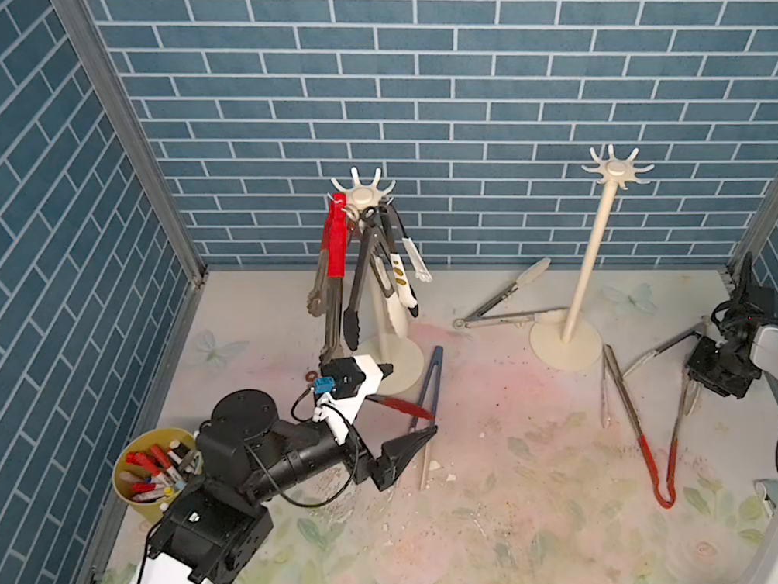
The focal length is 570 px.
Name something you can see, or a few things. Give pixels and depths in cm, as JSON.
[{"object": "black silicone tongs", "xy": [378, 226], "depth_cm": 75.9}, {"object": "steel tongs red handles", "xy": [615, 368], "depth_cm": 105.7}]
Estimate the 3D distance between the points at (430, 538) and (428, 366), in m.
0.317
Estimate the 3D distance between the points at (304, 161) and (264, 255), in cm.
27.5
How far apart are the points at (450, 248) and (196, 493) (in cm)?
80.1
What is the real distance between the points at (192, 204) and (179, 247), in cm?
11.2
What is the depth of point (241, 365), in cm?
107.3
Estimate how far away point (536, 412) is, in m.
1.014
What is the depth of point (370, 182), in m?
0.776
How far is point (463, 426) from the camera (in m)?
0.993
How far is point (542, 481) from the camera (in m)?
0.931
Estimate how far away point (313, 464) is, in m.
0.579
